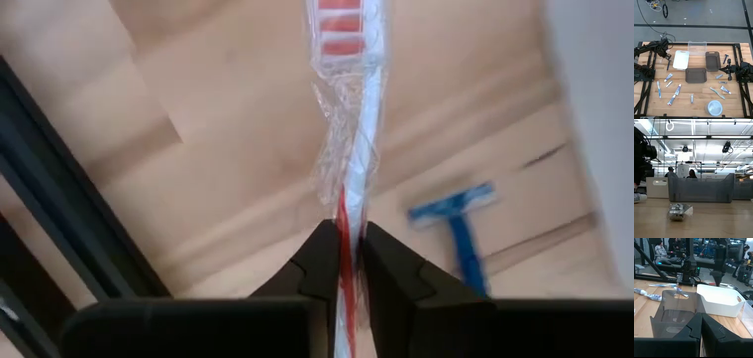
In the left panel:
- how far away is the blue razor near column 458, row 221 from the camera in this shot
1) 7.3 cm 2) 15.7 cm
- 2
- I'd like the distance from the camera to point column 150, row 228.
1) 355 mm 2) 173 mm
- 2
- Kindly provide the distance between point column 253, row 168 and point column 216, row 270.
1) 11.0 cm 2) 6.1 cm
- 2
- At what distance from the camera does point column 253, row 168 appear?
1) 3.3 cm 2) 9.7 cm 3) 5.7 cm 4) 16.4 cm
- 4
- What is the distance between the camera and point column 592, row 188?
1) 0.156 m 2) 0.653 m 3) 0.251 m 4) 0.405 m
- 1
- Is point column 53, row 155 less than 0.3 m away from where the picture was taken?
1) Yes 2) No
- 1
